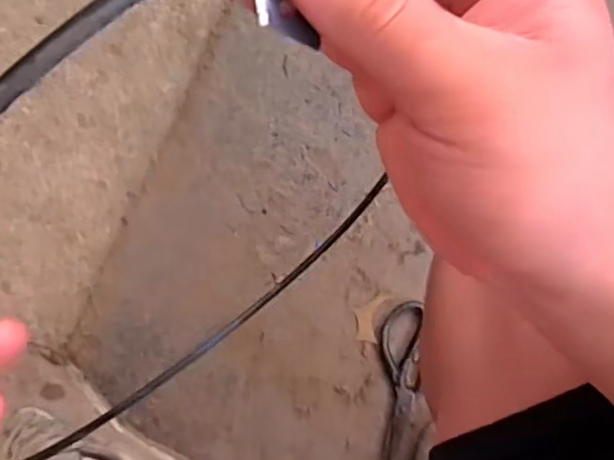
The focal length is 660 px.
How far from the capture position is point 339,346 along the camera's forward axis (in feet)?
2.601

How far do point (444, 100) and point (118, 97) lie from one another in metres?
0.686

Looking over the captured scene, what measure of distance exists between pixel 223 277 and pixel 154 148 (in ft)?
0.561

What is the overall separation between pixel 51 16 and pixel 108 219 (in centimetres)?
23.8

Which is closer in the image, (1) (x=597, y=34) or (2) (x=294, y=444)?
(1) (x=597, y=34)

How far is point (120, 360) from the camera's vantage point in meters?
0.804

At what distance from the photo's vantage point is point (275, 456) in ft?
2.637

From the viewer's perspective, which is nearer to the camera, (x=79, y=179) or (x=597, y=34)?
(x=597, y=34)

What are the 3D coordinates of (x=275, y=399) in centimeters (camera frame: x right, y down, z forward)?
(-3.3, 20.0, 80.1)

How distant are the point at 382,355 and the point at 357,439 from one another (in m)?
0.104

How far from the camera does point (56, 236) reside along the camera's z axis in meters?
0.800

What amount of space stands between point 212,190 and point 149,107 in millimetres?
121

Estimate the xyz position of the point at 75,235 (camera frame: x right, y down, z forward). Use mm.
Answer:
(-261, 4, 802)

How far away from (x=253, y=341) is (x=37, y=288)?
24.9 centimetres

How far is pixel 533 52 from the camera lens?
15.9cm

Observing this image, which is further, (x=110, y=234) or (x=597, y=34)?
(x=110, y=234)

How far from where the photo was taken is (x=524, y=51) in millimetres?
158

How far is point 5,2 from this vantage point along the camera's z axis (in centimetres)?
78.2

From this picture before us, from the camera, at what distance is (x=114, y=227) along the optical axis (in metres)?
0.798

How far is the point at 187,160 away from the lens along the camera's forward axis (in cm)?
77.2

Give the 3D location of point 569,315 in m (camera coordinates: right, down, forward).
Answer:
(0.087, 0.028, 0.208)
